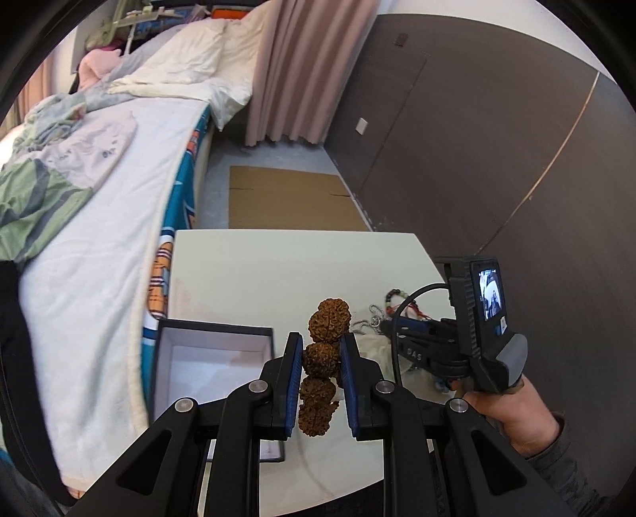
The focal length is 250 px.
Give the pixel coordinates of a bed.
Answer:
(99, 207)

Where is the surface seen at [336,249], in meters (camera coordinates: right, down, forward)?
(0.027, -0.042, 0.389)

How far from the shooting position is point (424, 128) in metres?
0.83

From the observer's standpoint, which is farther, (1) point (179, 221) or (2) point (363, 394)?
(1) point (179, 221)

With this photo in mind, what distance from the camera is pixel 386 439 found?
0.215ft

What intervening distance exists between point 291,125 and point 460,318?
1.70m

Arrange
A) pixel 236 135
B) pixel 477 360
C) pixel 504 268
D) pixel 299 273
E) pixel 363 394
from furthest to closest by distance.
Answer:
pixel 236 135 > pixel 504 268 > pixel 299 273 > pixel 477 360 > pixel 363 394

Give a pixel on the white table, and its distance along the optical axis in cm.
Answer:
(254, 275), 31.3 cm

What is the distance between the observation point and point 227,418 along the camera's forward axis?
63 mm

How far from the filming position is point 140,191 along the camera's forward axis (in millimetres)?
334

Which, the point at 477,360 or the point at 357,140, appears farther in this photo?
the point at 357,140

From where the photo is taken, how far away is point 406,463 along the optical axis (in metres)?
0.05

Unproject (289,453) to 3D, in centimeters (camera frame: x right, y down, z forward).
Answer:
(-2.9, 17.3, 19.2)

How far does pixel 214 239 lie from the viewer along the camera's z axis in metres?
0.33

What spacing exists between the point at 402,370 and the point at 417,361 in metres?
0.09

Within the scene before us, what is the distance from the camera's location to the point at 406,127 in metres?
0.93

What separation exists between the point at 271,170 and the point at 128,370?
135.8 cm

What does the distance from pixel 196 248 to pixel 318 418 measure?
277 mm

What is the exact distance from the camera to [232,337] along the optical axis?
212mm
